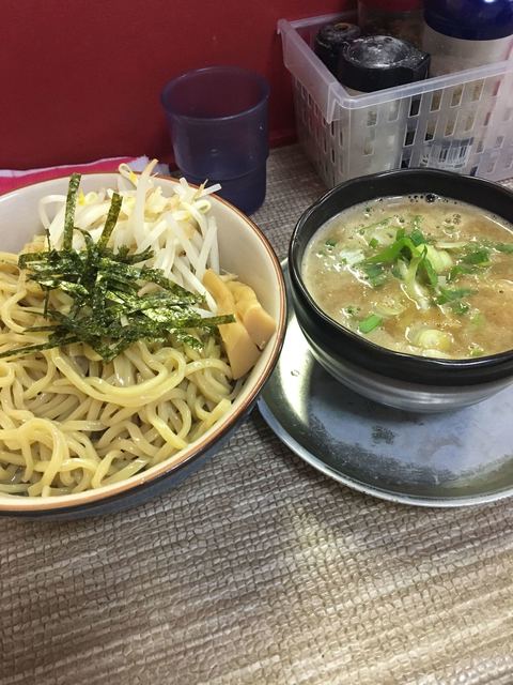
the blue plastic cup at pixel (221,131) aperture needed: 2.7 in
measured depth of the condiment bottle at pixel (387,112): 22.1 in
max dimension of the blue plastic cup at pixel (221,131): 4.2 in
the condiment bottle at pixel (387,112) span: 3.5 in
